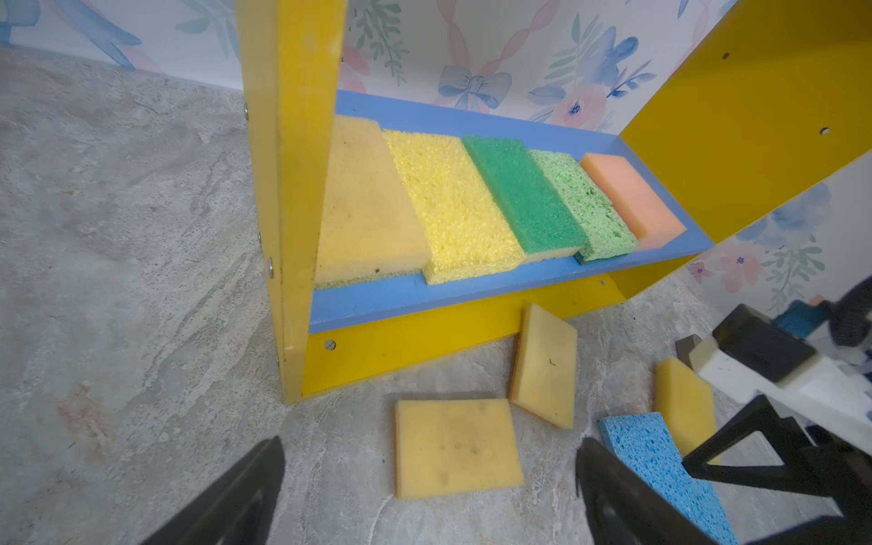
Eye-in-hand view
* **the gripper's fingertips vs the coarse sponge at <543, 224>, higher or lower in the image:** lower
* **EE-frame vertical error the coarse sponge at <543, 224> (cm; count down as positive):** -1.9
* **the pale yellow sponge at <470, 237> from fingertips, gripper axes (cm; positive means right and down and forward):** 3.0, -2.1, 13.1
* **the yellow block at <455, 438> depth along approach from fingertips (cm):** 12.1
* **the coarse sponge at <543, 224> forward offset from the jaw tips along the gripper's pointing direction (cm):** 16.5
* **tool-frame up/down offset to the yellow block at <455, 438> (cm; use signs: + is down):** 15.0
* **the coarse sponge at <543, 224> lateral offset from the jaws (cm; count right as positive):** 9.1
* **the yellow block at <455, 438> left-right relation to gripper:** right
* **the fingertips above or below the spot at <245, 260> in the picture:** below
